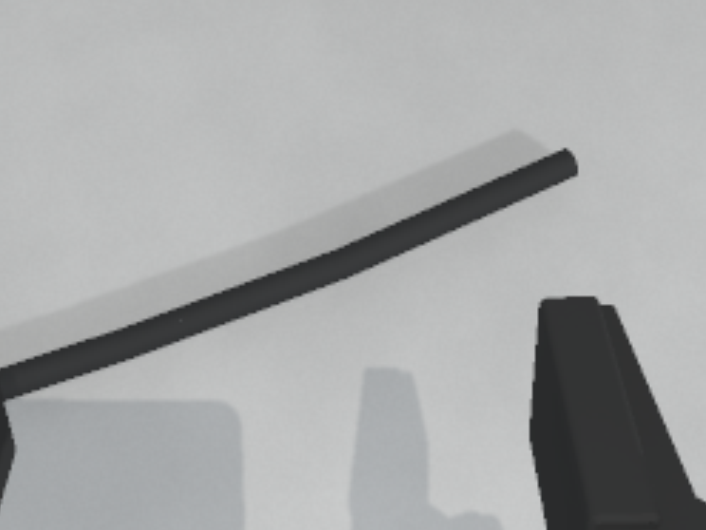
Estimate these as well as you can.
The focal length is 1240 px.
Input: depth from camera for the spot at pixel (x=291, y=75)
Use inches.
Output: 9.6 inches
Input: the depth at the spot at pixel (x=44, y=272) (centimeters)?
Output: 22.6 centimeters
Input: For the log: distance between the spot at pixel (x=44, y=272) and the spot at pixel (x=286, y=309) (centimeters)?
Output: 4.5 centimeters
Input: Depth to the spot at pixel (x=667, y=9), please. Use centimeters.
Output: 25.7 centimeters
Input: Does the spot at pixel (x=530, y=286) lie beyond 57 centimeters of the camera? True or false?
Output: false
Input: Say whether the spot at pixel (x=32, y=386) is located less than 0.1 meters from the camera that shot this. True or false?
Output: false
